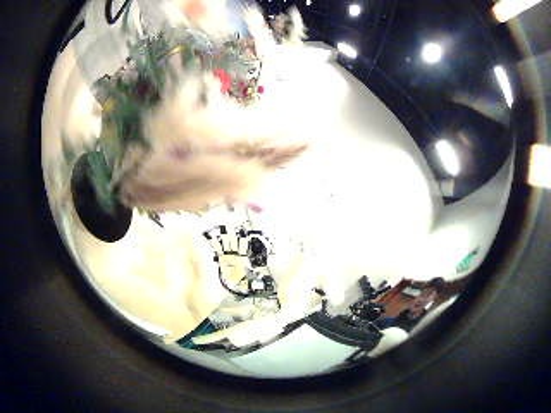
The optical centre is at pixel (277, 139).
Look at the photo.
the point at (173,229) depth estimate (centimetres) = 37.9
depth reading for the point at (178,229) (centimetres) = 41.1
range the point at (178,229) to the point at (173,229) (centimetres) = 3.8
